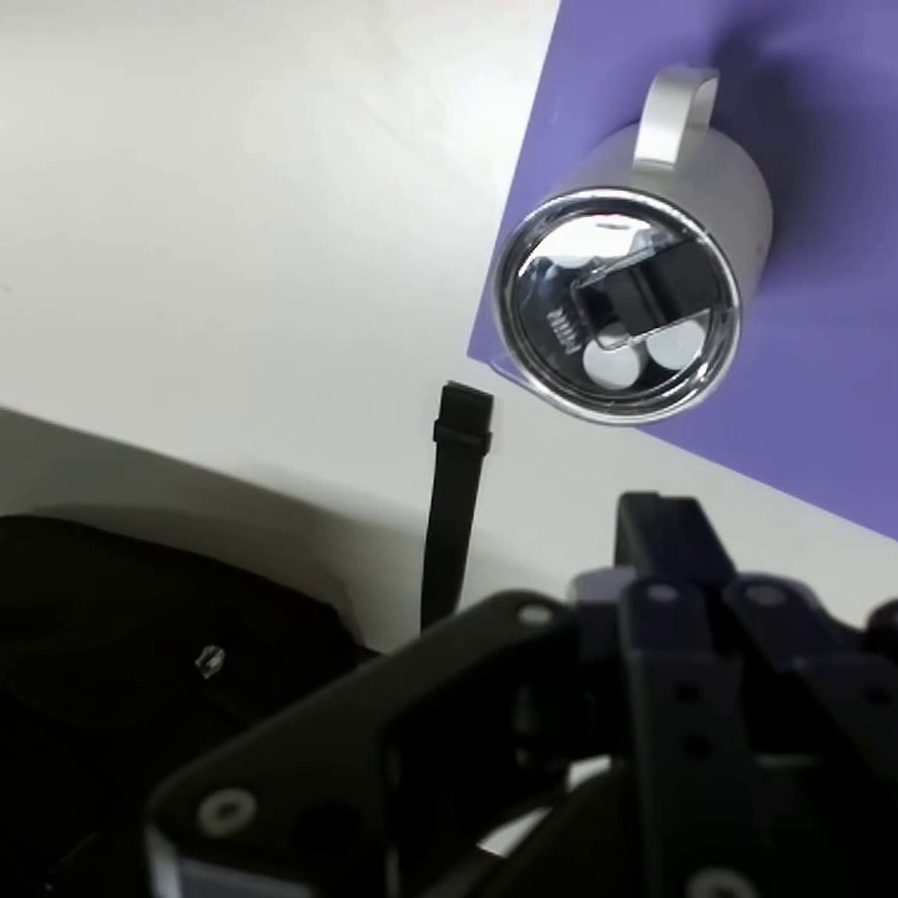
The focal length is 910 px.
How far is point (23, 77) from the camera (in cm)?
46.4
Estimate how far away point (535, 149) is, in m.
0.392
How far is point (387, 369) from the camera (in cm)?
48.2
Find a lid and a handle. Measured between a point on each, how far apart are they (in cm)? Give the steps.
Lid: pixel (619, 316), depth ≈ 31.3 cm
Handle: pixel (679, 104), depth ≈ 28.6 cm
Difference in the image plane ≈ 6.4 cm
Depth difference = 31.3 − 28.6 = 2.7 cm
Straight-line distance = √(difference in the image plane² + depth difference²) = √(6.4² + 2.7²) = 6.9 cm
